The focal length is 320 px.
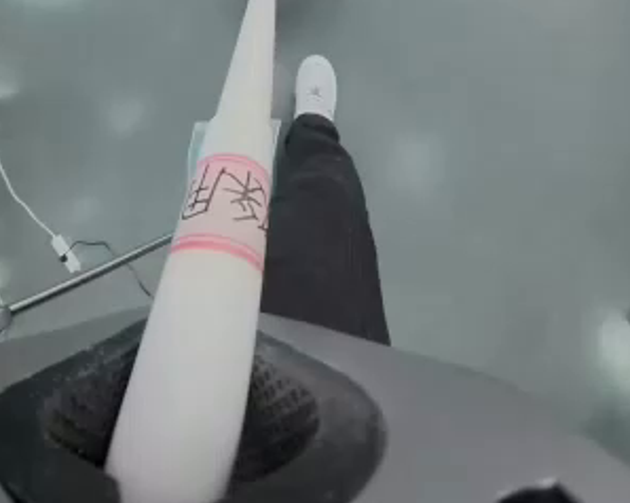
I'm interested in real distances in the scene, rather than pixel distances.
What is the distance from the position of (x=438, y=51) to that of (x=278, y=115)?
1.480ft

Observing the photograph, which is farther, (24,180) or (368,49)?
(24,180)

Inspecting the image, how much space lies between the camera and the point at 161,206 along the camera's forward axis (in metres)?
1.021

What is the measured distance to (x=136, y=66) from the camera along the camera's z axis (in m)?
0.826

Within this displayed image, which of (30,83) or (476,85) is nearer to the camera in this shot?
(476,85)

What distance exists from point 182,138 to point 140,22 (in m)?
0.448

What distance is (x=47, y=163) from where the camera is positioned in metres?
1.057

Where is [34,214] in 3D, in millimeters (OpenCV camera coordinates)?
(-1360, -91, 1194)

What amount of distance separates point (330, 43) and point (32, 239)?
169.0cm

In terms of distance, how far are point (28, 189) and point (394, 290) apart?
165.1 centimetres

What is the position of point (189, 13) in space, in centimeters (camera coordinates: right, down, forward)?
(-33.7, -71.5, 73.6)

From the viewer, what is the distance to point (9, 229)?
1293mm

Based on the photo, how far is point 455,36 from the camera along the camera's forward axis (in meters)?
0.707

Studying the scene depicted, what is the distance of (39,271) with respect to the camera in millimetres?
1338

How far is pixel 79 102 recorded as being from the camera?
0.910 metres

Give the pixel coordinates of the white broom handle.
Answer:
[223, 239]

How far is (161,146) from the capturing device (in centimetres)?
93.1

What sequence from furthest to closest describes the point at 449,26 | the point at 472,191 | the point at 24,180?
1. the point at 24,180
2. the point at 472,191
3. the point at 449,26
